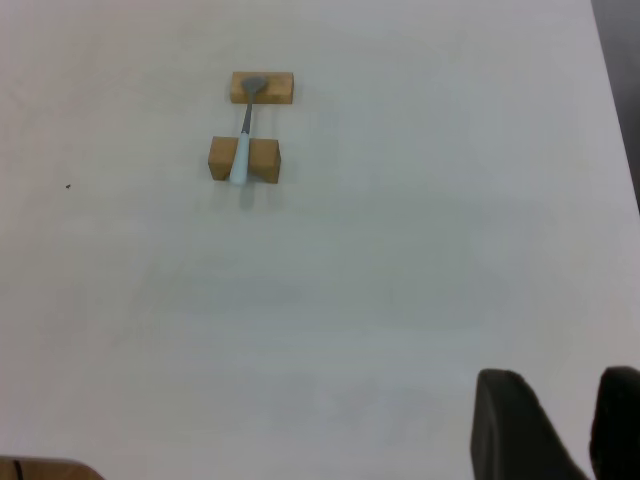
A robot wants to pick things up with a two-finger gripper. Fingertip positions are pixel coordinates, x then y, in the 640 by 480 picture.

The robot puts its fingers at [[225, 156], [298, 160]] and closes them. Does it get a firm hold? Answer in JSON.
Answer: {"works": true}

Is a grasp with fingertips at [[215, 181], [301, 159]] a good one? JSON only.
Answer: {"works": false, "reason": "blocked"}

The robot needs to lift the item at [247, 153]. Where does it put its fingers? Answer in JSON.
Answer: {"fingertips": [[226, 169], [293, 171]]}

